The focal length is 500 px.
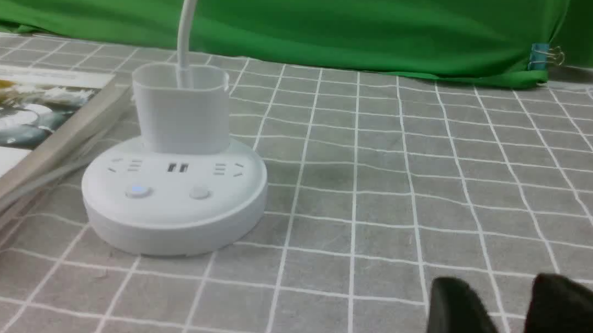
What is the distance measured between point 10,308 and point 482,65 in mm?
582

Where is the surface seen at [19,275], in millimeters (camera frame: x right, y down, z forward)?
(-176, 70, 324)

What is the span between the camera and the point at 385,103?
58.0 cm

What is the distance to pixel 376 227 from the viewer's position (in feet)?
1.27

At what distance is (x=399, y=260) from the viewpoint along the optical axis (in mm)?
356

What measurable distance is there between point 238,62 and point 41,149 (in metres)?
0.33

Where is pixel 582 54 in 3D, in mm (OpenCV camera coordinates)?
(391, -154, 674)

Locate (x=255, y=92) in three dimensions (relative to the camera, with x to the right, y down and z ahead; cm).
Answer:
(-4.7, -8.7, 58.8)

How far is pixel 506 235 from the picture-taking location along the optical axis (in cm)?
38.7

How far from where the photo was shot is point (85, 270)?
1.086 feet

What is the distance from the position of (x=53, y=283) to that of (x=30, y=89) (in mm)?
225

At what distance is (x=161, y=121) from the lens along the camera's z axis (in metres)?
0.39

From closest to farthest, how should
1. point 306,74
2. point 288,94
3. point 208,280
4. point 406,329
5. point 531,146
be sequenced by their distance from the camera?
1. point 406,329
2. point 208,280
3. point 531,146
4. point 288,94
5. point 306,74

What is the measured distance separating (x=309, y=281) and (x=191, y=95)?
6.38 inches

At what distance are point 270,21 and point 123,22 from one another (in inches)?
7.71

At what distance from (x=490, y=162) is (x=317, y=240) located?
212 millimetres

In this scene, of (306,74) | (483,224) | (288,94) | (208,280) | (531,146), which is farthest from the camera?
(306,74)

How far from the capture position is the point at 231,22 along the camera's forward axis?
0.68 metres

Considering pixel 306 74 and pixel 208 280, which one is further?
pixel 306 74

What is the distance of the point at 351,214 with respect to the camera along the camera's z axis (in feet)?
1.30

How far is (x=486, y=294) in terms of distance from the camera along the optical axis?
13.05 inches

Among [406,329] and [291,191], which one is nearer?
[406,329]

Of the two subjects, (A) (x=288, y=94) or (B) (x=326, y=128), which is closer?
(B) (x=326, y=128)
